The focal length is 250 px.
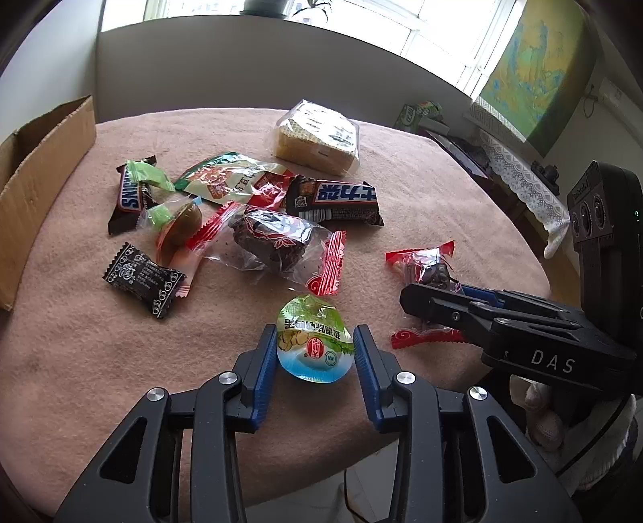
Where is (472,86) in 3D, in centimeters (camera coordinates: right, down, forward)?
(75.3, -87.3, 77.3)

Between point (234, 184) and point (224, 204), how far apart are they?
0.088ft

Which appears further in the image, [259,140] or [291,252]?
[259,140]

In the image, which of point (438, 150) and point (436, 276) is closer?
point (436, 276)

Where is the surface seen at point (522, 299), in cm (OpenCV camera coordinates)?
(14.0, 2.2, 12.4)

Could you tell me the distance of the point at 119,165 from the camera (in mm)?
167

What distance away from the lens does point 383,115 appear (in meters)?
0.81

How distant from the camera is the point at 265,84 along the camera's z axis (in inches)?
23.38

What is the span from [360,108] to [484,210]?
678 millimetres

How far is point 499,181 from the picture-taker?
0.92 metres

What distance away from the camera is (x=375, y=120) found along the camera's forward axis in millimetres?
825

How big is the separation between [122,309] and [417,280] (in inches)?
6.94

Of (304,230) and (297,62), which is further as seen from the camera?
(297,62)

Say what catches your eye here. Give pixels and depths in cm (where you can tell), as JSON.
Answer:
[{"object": "green candy", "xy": [150, 177], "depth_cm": 14.3}, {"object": "black candy", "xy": [144, 278], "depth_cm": 10.8}, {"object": "open cardboard box", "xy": [40, 177]}, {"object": "wafer pack", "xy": [317, 137], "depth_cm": 21.2}, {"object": "smaller bar", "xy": [128, 197], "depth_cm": 12.9}, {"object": "brown chocolate bar", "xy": [333, 199], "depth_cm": 17.5}]

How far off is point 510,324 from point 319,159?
0.21 meters

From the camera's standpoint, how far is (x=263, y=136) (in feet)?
0.84

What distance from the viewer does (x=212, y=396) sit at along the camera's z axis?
2.61 inches

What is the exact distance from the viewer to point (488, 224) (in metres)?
0.29
